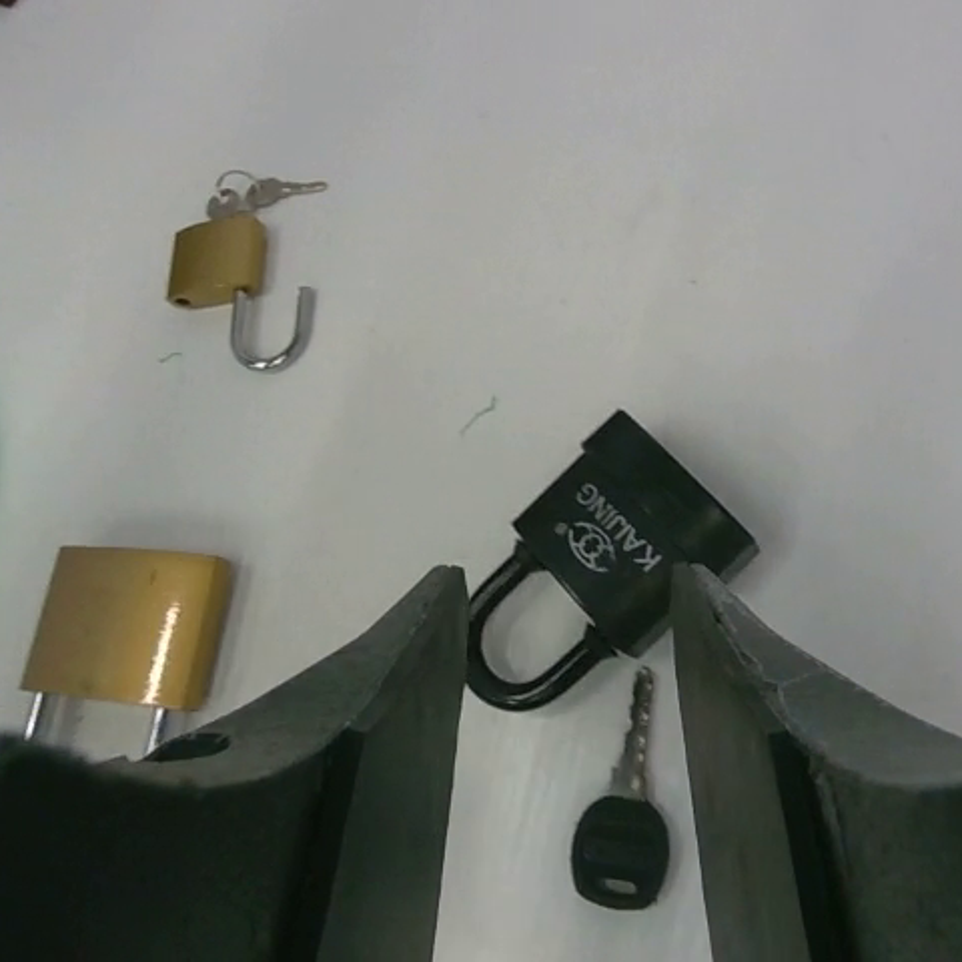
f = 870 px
What is the distance between the camera and the brass padlock seen at 137,602?
Answer:
28.3 centimeters
distance left right from fingers to the brass padlock seen at 137,602?
Answer:
14.3 centimeters left
